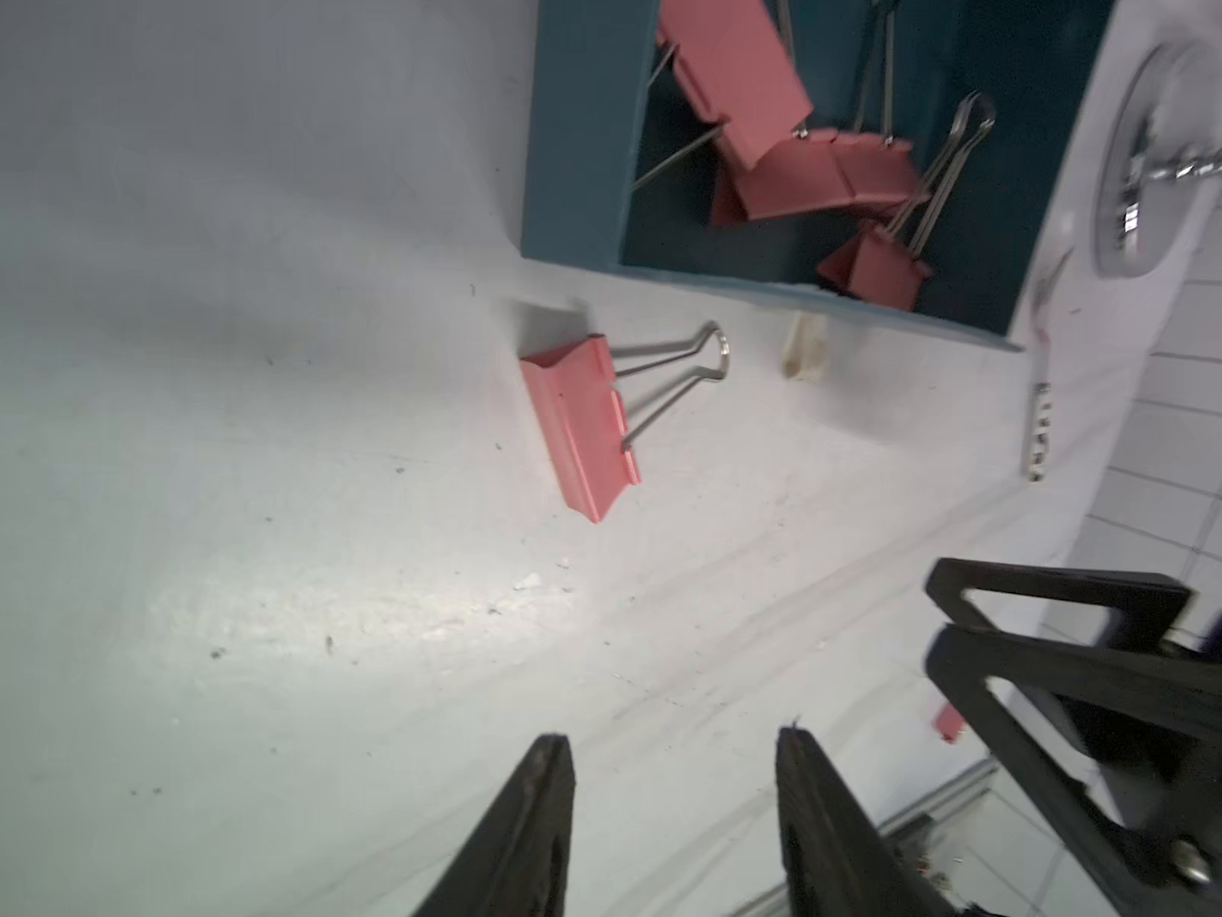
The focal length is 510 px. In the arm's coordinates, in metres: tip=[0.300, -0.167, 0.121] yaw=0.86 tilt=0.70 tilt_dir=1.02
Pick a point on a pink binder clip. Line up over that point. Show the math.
Pink binder clip: pixel (570, 377)
Where the gripper would land: (467, 543)
Offset right in the picture ~ 0.031 m
Offset up in the picture ~ 0.049 m
Picture right, in the arm's axes = (cos(yaw), sin(yaw)) = (cos(0.86), sin(0.86)) = (0.652, 0.758)
Picture up, in the arm's axes = (-sin(yaw), cos(yaw)) = (-0.758, 0.652)
Move = offset right * picture right + offset up * picture up = 0.031 * (0.652, 0.758) + 0.049 * (-0.758, 0.652) = (-0.017, 0.055) m
New position = tip + move = (0.300, -0.167) + (-0.017, 0.055) = (0.283, -0.112) m
Length of the move = sqrt((-0.017)**2 + 0.055**2) = 0.058 m
Lined up before moving (within 0.02 m)? 0.058 >= 0.02, so no
